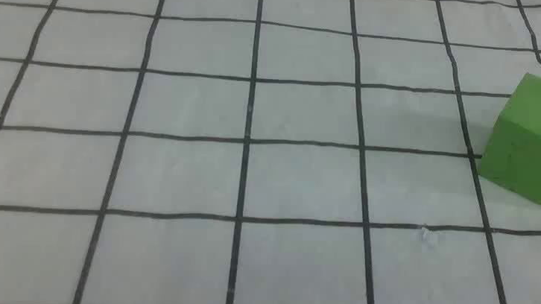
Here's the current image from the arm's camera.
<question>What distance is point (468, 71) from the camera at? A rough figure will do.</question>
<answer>32 cm</answer>
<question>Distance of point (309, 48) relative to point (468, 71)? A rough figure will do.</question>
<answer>8 cm</answer>
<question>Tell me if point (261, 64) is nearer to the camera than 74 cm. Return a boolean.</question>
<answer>True</answer>
